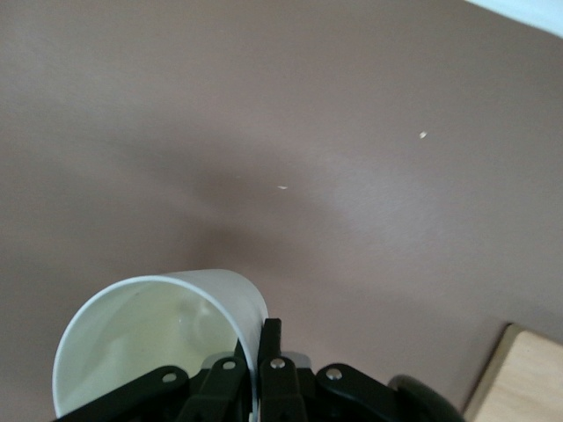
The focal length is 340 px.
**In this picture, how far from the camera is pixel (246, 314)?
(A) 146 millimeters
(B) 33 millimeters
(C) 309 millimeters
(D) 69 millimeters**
A

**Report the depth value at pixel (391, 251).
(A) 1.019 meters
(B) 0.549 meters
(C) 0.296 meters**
C

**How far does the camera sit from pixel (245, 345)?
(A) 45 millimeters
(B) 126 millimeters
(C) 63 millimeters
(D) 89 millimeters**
B

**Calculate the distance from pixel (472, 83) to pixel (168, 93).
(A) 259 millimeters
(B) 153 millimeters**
A

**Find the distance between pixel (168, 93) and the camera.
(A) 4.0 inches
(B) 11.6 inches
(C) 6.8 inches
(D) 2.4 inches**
B

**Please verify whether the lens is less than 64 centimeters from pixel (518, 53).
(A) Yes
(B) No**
A

